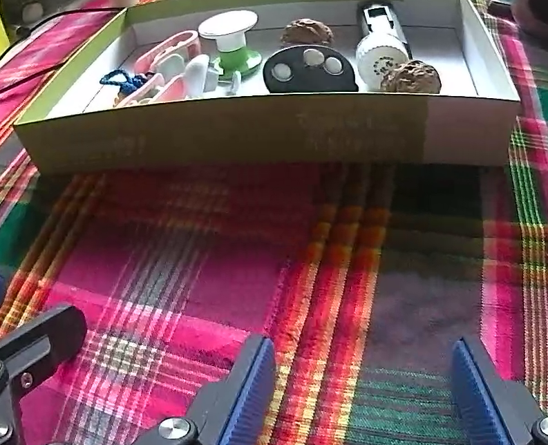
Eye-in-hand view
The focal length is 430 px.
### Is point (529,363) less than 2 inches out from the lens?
No

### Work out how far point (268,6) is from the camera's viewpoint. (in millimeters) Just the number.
267

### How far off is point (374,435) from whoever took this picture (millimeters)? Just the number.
106

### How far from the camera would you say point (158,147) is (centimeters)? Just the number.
18.8

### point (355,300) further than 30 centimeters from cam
No

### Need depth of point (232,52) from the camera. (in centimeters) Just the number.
23.4

